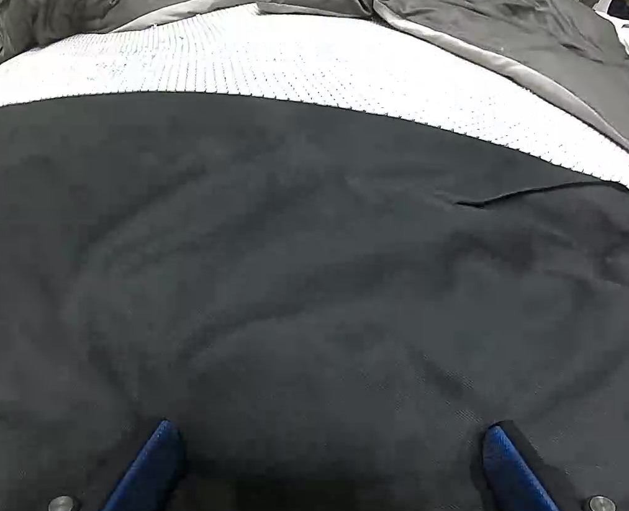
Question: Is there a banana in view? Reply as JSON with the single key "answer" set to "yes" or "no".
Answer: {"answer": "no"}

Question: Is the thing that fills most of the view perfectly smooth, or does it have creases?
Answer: It has some soft creases.

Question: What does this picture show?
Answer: A close view of dark grey fabric with a band of white, textured material behind it, and two blue gripper fingertips at the bottom edge.

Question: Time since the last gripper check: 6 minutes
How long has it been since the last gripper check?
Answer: It has been 6 minutes since the last gripper check.

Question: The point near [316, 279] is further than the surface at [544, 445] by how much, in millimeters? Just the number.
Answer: 43

